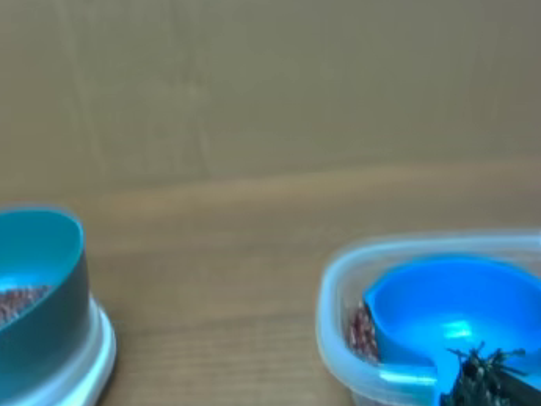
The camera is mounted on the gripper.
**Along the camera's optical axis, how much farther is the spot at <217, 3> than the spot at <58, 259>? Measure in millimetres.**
Around 165 mm

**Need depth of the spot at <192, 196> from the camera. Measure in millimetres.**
Around 600 mm

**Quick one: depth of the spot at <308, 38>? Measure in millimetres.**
Around 546 mm

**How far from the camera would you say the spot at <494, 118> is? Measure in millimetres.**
Around 566 mm

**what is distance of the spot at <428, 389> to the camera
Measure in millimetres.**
Around 230 mm

